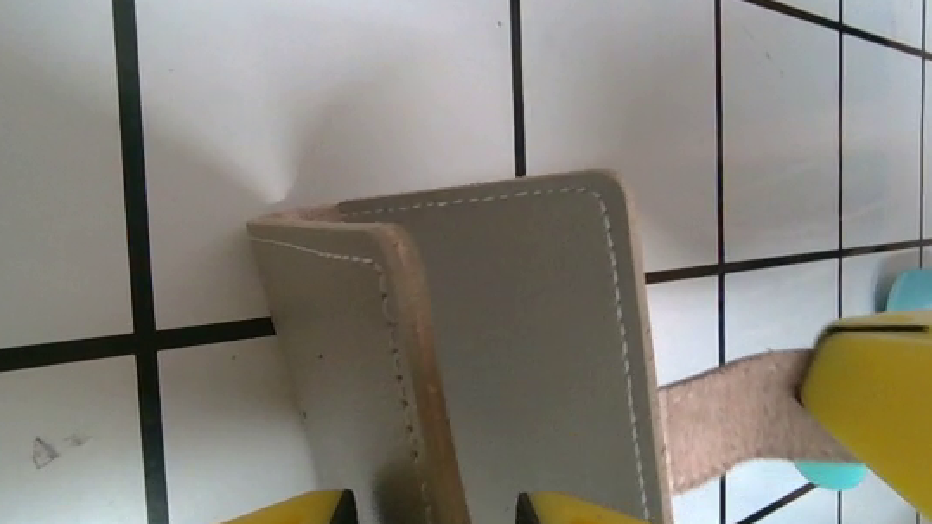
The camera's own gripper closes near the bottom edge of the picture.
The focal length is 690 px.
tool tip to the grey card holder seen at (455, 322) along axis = 3.6 centimeters
